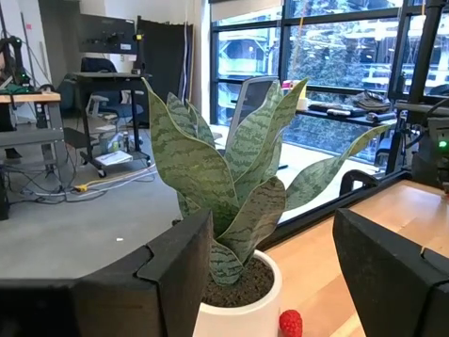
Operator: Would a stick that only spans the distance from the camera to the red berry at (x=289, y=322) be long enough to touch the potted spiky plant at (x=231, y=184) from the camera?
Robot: yes
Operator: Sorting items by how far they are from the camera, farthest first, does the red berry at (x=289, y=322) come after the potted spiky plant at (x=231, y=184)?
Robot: no
